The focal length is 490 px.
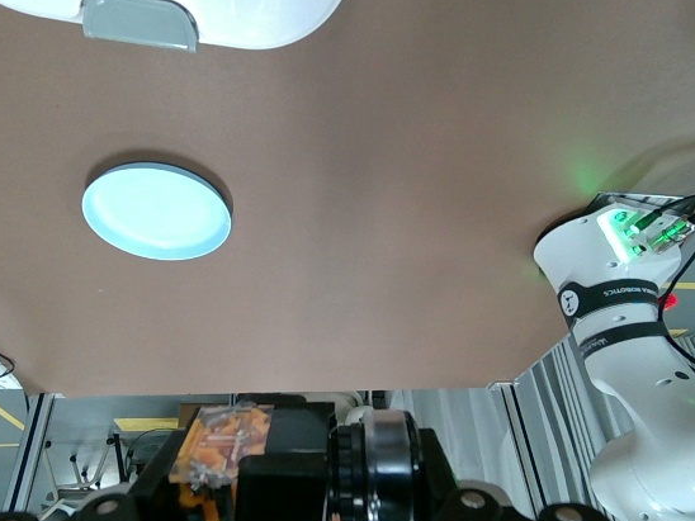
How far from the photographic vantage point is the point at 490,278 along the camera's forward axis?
0.853m

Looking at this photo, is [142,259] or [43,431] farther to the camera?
[43,431]

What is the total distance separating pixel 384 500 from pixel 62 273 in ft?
2.533

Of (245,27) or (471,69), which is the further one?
(471,69)

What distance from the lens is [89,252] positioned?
0.709m

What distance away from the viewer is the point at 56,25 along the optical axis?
43.3cm

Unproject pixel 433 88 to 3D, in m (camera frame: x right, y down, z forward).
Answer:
(0.090, -0.182, 0.523)

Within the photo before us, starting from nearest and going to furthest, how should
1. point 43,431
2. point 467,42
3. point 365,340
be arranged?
point 467,42 → point 365,340 → point 43,431

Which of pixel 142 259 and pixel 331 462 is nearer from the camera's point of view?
pixel 331 462

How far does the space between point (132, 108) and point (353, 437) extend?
1.609 ft

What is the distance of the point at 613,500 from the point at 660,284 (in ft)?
0.994

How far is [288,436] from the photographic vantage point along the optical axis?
132 millimetres

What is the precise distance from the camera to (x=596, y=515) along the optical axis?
0.338 ft

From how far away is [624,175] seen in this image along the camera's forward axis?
661mm

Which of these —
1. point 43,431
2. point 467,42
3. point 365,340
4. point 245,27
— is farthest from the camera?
point 43,431

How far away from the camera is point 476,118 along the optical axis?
560 millimetres

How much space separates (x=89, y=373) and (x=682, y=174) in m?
1.150

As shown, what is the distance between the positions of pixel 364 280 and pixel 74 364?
66.0 centimetres

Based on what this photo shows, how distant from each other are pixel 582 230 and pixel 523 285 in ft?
0.649

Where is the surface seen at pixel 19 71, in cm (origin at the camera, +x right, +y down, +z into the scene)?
(-31.8, -18.3, 46.6)

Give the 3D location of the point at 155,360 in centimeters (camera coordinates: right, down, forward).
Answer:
(-40.9, 21.3, 102.7)

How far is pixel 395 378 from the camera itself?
121.4 cm

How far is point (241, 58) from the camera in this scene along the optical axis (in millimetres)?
475
